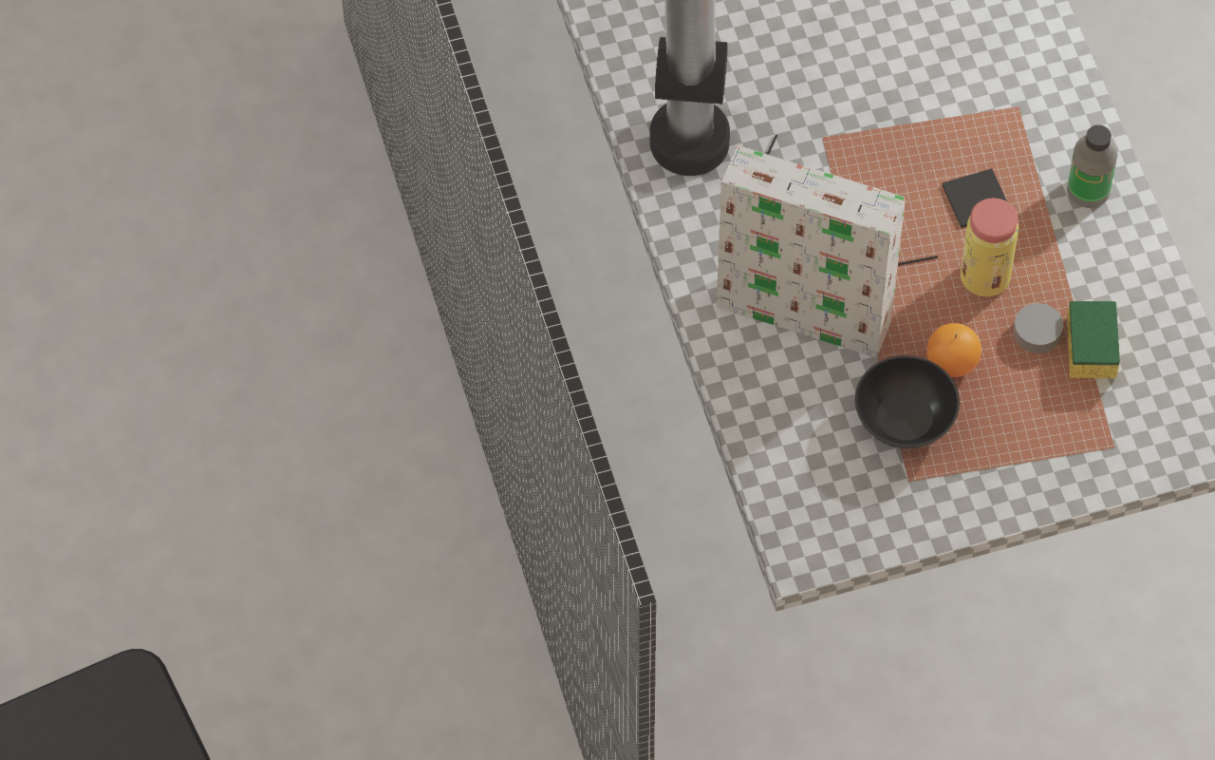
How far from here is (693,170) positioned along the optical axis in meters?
4.82

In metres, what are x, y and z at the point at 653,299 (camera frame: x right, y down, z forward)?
(0.068, -0.118, 5.759)

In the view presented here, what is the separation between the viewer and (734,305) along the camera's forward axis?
186.05 inches

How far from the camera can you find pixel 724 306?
4736 mm

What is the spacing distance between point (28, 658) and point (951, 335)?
153.6cm

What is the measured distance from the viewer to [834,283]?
459.8cm

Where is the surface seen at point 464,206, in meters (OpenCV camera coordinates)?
(-0.186, -0.226, 5.086)

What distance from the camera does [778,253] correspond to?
4586 mm

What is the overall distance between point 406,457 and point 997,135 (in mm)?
1165

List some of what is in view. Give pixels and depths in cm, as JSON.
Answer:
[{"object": "tile", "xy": [971, 193], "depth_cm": 481.8}, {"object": "cylinder", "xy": [1037, 328], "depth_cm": 470.4}]

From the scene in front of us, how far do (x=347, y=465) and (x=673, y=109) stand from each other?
107.4 centimetres

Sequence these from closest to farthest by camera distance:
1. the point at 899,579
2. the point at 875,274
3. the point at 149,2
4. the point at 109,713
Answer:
1. the point at 875,274
2. the point at 109,713
3. the point at 899,579
4. the point at 149,2

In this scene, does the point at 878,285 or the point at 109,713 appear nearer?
the point at 878,285

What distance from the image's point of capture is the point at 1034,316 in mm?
4712

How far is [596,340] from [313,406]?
425 mm

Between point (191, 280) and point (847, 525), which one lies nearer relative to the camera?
point (847, 525)

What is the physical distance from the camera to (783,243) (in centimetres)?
456.4

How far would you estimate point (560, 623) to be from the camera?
524.3 cm
